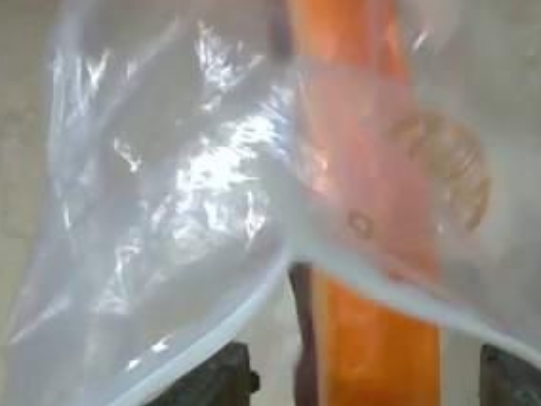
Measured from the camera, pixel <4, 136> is 50.9 centimetres away.
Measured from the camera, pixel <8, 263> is 47.7 centimetres away.
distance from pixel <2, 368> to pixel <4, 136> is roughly 14.9 centimetres
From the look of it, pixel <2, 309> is 47.0 centimetres from the camera.
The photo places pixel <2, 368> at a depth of 45.7 centimetres.
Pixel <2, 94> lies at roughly 52.0 centimetres from the camera.
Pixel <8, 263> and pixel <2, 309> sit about 2.8 centimetres from each other.
